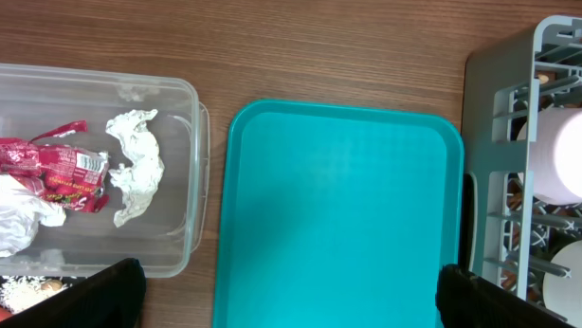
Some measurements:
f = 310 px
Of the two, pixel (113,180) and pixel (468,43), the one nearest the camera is pixel (113,180).
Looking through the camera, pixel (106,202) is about 36.2 centimetres away.
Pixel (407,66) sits 41.5 centimetres from the camera.
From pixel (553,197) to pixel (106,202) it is 52.2 centimetres.
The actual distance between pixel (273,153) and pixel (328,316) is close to 22.1 centimetres.
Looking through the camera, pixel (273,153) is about 39.4 centimetres away.
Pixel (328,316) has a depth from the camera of 39.1 centimetres.
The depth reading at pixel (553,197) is 35.1 centimetres.
